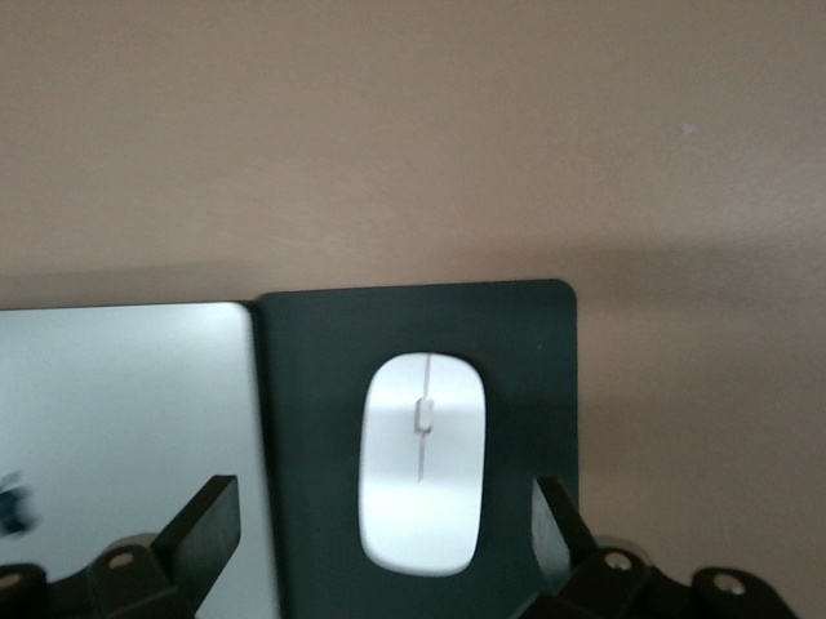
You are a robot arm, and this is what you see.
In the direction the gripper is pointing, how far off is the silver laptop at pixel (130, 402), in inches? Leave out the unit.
3.8
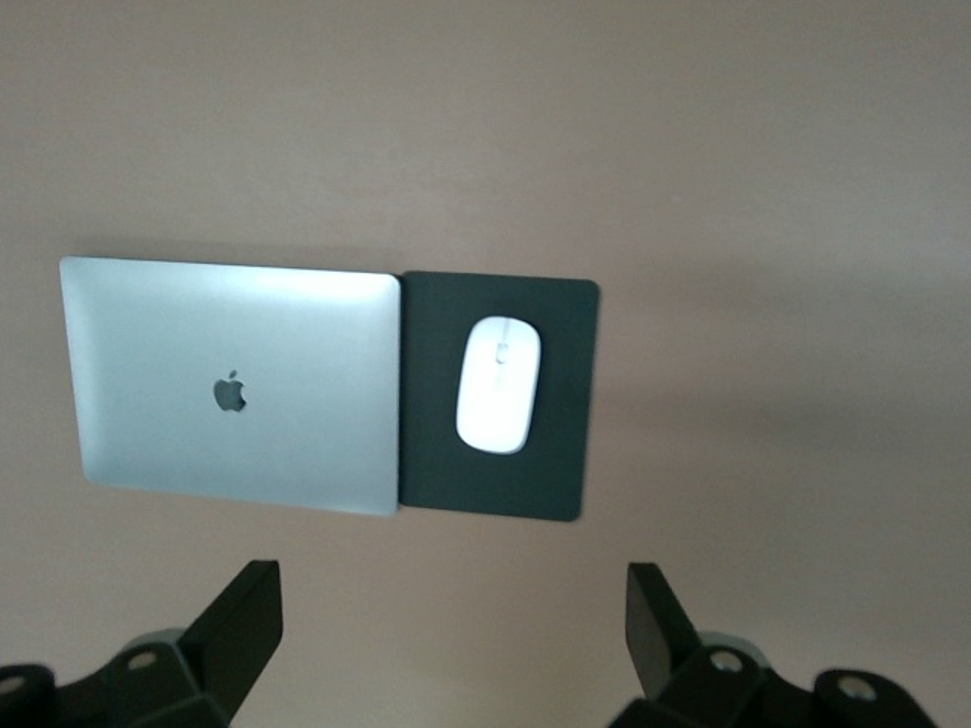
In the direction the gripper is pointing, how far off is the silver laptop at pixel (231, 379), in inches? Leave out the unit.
13.7
